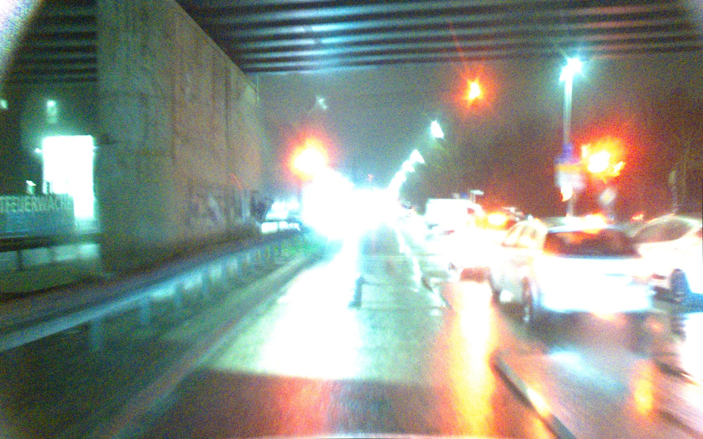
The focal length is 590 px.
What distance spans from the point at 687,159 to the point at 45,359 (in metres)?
54.0

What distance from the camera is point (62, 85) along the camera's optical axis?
59.0ft

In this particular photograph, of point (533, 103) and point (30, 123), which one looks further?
point (30, 123)

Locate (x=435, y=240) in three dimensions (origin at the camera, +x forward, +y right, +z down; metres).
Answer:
(35.39, 4.69, 1.38)

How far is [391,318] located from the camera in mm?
8392

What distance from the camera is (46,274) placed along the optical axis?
1348cm

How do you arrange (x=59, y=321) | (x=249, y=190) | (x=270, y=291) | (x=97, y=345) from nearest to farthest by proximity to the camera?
(x=59, y=321) < (x=97, y=345) < (x=270, y=291) < (x=249, y=190)

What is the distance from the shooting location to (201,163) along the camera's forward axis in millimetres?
11188

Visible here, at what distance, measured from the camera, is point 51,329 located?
4.19m

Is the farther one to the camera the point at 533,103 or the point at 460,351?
the point at 533,103

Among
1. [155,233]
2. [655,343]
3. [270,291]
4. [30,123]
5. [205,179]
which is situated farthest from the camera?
[30,123]

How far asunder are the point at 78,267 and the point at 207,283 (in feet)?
18.7

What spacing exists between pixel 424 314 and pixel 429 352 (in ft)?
7.71

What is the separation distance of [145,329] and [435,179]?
61.7 metres

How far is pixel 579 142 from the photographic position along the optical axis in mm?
39639

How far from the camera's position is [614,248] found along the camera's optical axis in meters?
7.72

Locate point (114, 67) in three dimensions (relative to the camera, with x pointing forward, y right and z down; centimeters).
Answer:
(921, -377, -220)

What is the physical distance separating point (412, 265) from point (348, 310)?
26.0 feet

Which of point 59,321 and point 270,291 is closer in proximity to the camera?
point 59,321

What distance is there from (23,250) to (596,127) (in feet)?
115

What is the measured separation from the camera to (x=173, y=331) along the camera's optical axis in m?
6.61

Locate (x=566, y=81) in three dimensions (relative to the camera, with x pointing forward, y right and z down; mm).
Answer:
(39274, 13906, -8503)

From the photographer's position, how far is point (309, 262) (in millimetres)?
16518
